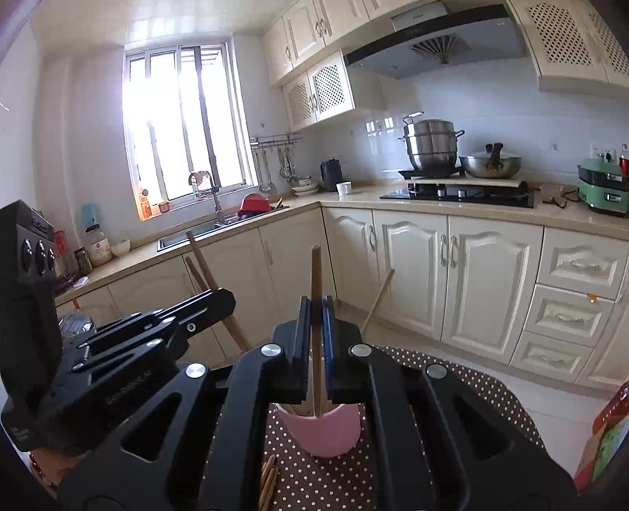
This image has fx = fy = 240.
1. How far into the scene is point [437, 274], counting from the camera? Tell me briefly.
About 99.9 centimetres from the camera.
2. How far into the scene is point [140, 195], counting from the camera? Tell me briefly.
About 128.5 centimetres from the camera.
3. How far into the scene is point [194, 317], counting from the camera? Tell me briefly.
About 13.0 centimetres from the camera.
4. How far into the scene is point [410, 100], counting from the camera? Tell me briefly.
About 129.7 centimetres from the camera.
